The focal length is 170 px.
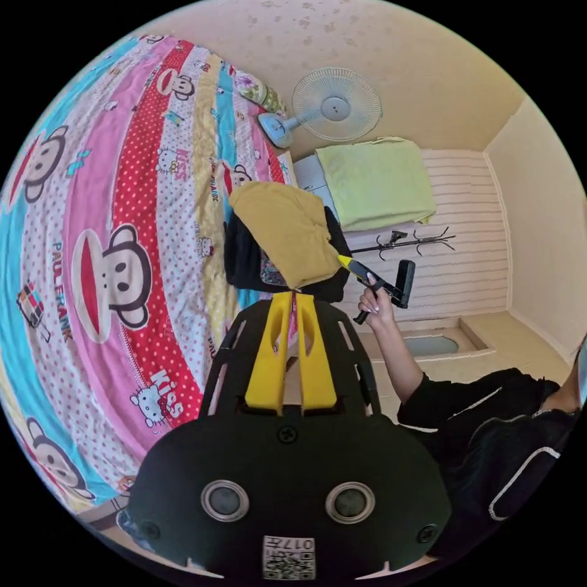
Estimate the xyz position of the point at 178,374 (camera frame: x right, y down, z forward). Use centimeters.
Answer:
(-24.7, 17.1, 30.1)

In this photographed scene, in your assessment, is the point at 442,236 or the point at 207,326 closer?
the point at 207,326

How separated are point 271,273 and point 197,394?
0.349m

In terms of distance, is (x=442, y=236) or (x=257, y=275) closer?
(x=257, y=275)

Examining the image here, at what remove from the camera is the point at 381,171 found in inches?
50.12

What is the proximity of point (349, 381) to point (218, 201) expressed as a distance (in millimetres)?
533

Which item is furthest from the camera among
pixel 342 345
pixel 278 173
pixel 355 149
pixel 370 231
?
pixel 370 231

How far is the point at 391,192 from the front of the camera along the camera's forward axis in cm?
130.7

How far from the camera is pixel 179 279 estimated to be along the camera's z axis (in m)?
0.338

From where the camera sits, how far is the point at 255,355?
0.078 meters

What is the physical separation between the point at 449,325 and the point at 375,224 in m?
1.691

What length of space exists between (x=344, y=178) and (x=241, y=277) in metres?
1.541

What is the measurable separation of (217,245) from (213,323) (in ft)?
0.693

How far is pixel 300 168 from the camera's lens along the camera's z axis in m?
1.524

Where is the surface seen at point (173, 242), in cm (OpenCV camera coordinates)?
(-27.0, -11.7, 32.8)

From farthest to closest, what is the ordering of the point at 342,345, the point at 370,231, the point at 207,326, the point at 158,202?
the point at 370,231, the point at 207,326, the point at 158,202, the point at 342,345

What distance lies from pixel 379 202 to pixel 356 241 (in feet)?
1.755

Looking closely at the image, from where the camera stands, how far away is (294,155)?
149.1 centimetres

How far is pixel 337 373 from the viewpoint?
71mm

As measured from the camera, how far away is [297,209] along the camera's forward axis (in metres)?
0.446

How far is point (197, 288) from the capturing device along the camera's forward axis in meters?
0.379

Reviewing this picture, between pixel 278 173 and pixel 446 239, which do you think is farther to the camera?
pixel 446 239

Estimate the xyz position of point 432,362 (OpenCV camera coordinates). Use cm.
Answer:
(113.5, 54.6, 107.1)
